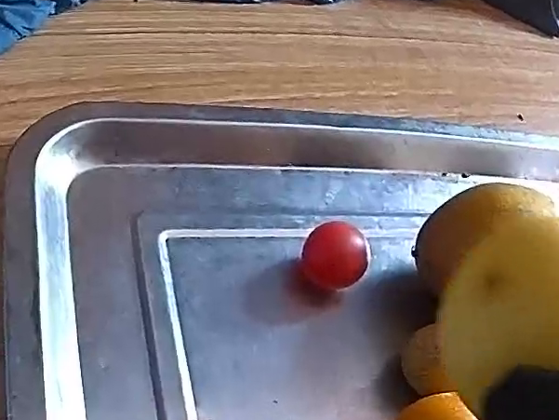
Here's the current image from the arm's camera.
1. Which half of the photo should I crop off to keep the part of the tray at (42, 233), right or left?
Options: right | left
right
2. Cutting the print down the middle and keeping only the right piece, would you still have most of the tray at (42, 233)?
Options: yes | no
no
